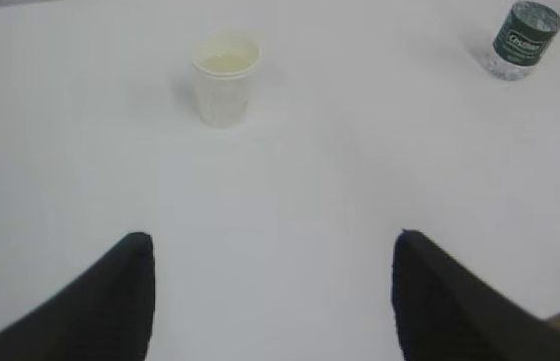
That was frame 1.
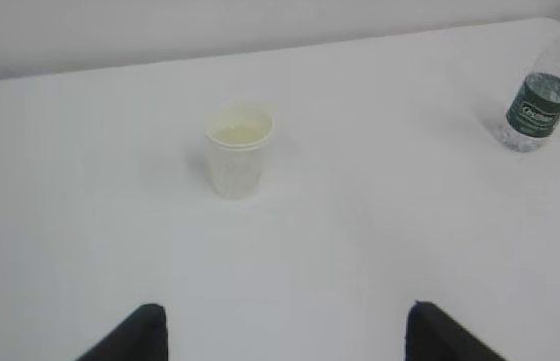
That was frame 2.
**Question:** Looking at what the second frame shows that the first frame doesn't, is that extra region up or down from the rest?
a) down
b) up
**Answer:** b) up

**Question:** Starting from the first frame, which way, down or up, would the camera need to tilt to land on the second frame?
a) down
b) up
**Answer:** b) up

